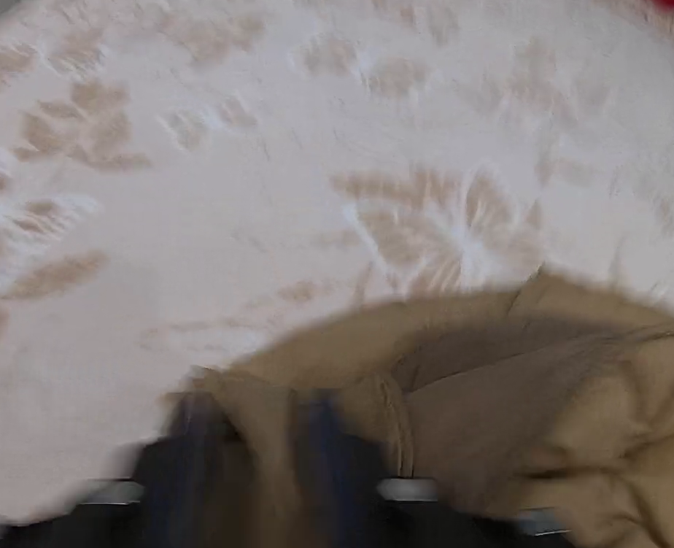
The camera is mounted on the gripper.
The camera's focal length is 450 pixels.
[INFO] the bed located at (177, 133) z distance from camera (millimetres): 270
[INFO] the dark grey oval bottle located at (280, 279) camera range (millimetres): Not in the image.
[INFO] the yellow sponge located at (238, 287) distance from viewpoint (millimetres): No yellow sponge in this image.
